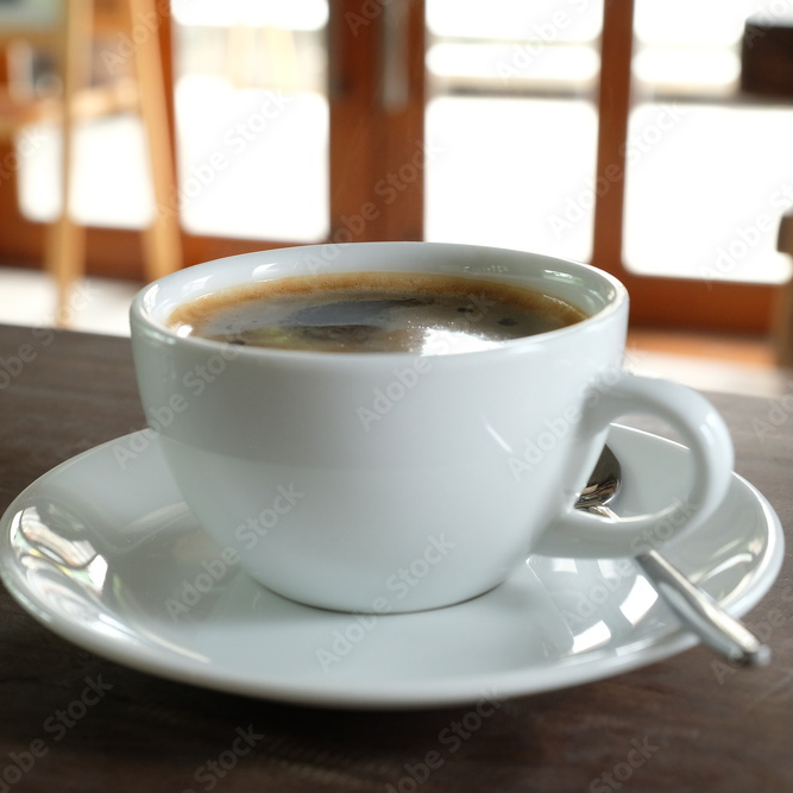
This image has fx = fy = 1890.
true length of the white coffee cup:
111 mm.
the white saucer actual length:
144 mm.
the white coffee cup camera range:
348 mm.
